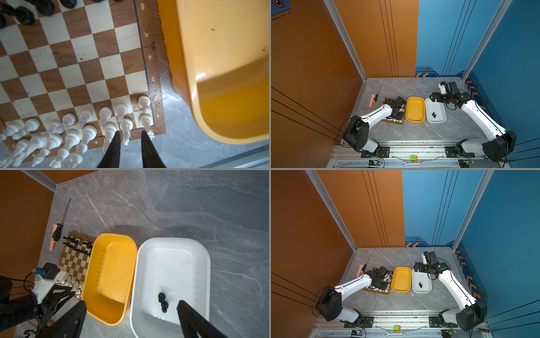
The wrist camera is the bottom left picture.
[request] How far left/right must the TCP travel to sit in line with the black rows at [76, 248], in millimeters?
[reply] 240 millimeters left
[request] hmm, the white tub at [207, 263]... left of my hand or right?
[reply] right
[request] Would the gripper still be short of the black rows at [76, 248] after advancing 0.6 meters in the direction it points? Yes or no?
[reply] no
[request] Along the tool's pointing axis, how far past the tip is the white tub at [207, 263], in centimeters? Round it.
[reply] roughly 10 centimeters
